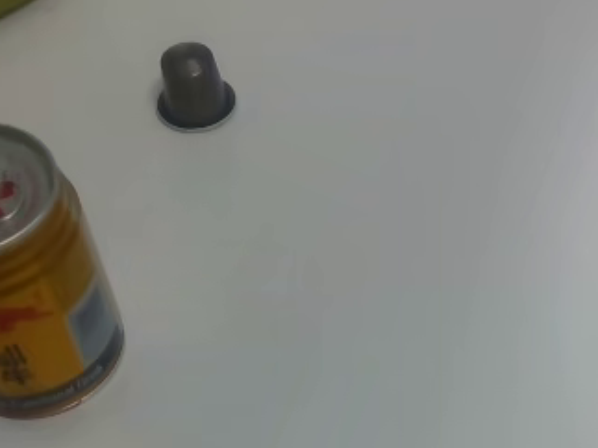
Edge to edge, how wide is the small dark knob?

about 3.2 centimeters

